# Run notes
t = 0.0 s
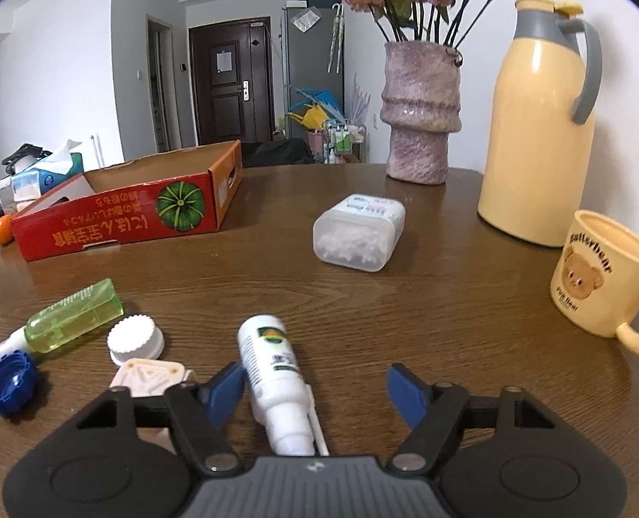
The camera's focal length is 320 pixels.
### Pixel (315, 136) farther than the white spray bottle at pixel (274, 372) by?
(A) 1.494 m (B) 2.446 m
B

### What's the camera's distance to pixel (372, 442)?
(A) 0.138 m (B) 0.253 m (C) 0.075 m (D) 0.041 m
A

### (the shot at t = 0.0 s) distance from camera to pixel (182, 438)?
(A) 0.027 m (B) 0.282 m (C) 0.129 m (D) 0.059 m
D

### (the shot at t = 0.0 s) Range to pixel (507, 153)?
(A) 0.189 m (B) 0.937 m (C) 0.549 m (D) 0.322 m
D

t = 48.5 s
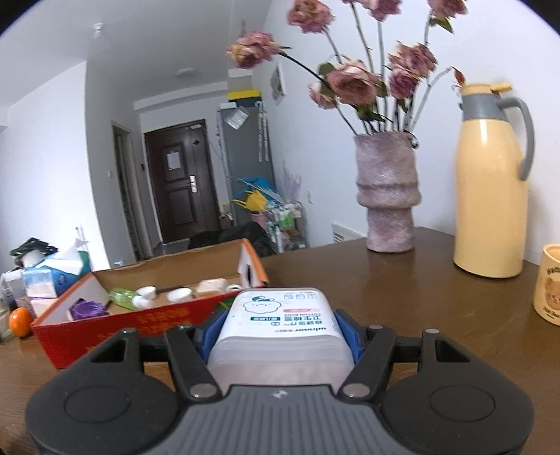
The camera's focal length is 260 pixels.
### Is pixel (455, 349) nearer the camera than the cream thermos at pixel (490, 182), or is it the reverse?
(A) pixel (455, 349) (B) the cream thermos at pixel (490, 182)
A

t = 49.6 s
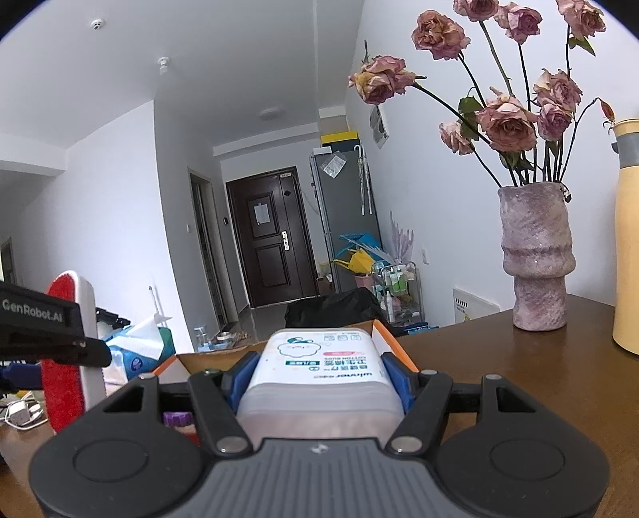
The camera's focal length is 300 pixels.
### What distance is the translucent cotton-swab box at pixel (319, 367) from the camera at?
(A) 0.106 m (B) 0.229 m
A

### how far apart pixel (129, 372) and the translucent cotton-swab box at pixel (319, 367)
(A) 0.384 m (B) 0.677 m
A

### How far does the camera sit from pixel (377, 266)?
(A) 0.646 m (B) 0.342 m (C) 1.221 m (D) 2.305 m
D

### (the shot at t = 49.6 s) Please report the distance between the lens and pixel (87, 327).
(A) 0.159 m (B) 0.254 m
A

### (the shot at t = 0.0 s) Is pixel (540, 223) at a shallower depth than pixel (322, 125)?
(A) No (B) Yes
B

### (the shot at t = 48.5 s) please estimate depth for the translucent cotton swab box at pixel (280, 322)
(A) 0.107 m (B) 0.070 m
A

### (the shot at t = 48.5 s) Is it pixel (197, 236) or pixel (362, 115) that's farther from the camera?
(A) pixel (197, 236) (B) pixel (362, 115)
A

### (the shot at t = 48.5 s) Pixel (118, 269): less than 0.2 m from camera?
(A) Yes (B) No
B

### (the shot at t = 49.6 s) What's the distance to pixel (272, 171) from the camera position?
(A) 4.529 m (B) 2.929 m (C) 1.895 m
A

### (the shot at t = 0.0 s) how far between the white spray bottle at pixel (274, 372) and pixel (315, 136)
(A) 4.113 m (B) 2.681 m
B

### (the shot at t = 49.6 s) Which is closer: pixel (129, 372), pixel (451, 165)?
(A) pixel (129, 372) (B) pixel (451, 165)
A

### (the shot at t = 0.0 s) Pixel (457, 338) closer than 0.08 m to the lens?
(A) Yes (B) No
B

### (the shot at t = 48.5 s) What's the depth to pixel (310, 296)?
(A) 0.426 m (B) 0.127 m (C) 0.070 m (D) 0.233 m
B

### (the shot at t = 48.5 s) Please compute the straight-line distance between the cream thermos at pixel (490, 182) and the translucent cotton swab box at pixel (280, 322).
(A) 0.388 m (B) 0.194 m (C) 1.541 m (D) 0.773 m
A

